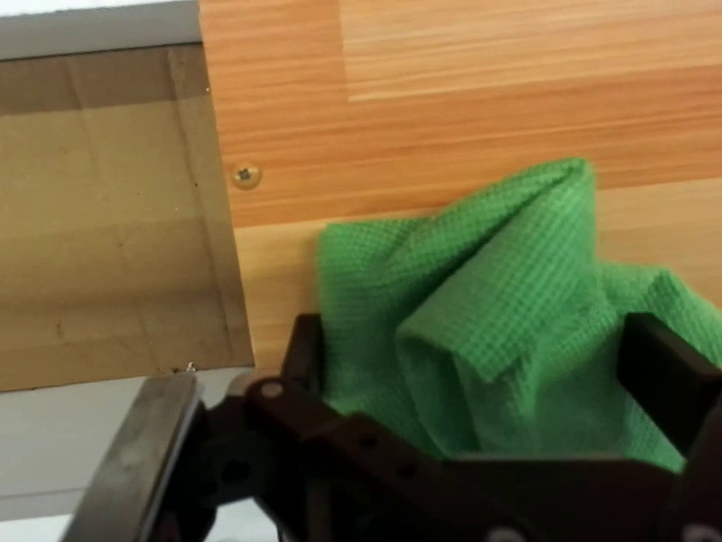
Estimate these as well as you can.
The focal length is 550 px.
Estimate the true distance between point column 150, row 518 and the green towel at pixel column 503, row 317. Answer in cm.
8.3
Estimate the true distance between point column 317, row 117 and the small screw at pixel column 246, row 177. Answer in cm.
2.5
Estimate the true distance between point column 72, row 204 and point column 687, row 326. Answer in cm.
25.2
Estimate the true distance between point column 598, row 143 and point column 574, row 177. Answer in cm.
1.5
